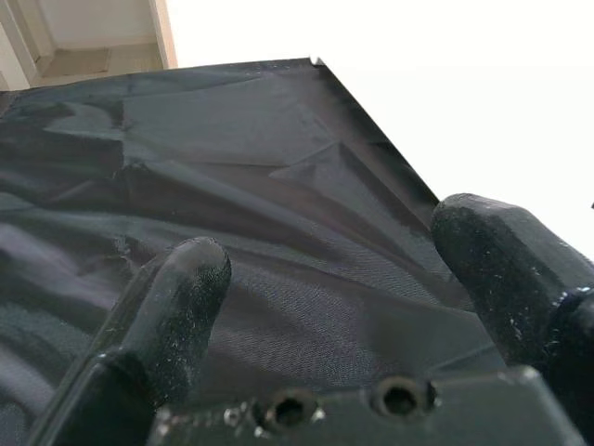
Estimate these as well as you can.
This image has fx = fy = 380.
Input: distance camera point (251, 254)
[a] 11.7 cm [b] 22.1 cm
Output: [b] 22.1 cm
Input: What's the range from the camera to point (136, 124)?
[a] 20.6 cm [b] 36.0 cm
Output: [b] 36.0 cm
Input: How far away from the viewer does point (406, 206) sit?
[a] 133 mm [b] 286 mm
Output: [b] 286 mm
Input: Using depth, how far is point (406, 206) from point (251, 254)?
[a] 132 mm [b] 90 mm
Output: [a] 132 mm
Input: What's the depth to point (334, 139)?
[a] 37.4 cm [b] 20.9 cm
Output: [a] 37.4 cm
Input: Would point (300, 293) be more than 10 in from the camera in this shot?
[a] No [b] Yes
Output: [a] No
